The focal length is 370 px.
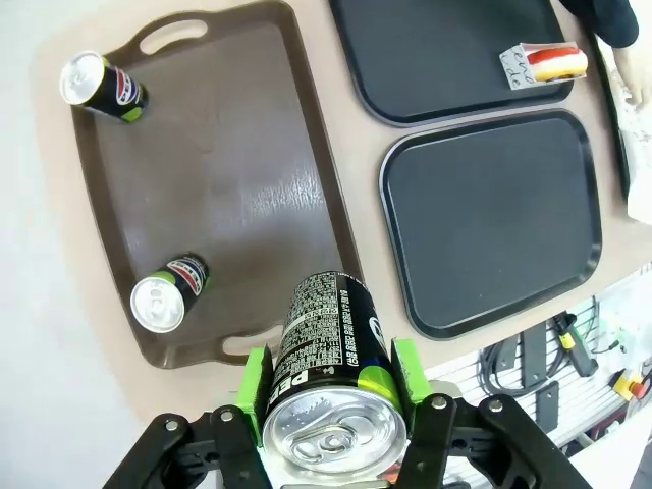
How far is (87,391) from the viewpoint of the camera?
433 mm

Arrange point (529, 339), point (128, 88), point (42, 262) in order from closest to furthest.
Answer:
point (128, 88), point (42, 262), point (529, 339)

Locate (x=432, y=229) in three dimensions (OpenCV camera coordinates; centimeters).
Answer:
(12.2, -4.2, 44.1)

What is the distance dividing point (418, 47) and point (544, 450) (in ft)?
1.457

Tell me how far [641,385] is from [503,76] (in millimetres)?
856

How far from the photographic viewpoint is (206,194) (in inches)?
15.60

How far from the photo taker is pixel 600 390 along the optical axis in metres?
0.760

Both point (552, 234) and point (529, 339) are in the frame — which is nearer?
point (552, 234)

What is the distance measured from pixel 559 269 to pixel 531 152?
0.181 meters

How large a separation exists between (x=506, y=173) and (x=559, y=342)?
1.529 feet

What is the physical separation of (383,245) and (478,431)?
13.65 inches

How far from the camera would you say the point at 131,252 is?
1.307 feet

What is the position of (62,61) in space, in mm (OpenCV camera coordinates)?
(-352, -263, 333)

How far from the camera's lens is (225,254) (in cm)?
41.3

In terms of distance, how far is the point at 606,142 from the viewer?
0.453 metres

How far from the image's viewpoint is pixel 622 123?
404 mm

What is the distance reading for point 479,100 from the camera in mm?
413

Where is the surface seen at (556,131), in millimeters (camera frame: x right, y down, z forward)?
(320, -188, 437)

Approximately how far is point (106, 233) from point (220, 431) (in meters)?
0.369

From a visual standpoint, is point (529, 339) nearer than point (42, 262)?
No

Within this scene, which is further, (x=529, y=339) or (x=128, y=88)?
(x=529, y=339)

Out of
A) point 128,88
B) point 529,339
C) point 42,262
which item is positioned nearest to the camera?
point 128,88

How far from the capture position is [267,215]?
410 mm
